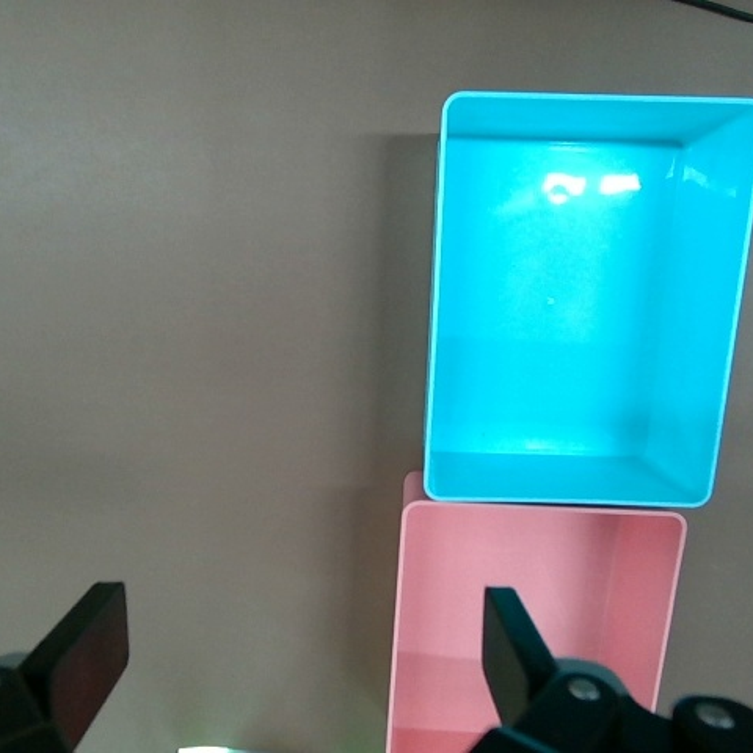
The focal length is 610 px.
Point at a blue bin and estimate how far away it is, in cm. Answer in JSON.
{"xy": [592, 234], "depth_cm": 55.3}
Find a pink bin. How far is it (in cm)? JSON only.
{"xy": [592, 571], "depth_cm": 61.9}
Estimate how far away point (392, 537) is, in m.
0.621
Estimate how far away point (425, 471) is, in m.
0.508
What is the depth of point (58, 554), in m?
0.633
